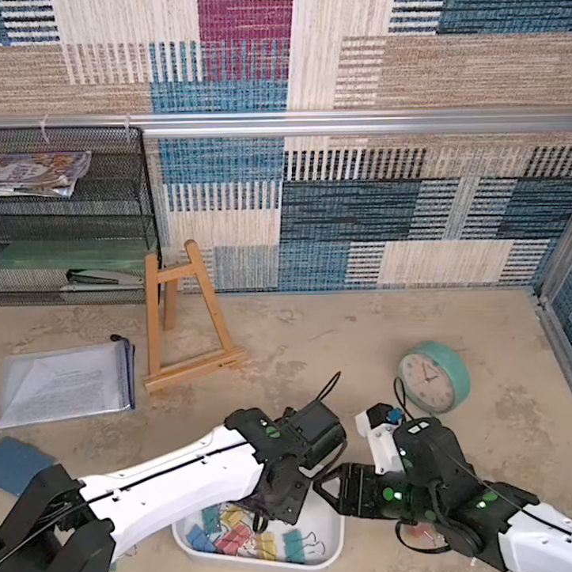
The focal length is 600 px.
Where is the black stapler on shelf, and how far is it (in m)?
(76, 278), 1.127 m
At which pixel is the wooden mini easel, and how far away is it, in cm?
(158, 376), 104.3 cm
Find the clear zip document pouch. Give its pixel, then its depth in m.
(43, 386), 1.084 m
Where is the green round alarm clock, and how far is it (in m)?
(434, 376), 0.990 m
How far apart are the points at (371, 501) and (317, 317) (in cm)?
51.0
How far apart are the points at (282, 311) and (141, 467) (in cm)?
71.2
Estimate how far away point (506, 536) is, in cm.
58.5
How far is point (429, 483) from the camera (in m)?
0.669
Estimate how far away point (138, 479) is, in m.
0.517
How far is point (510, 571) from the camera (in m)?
0.594
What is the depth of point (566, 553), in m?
0.546
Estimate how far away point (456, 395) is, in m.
0.964
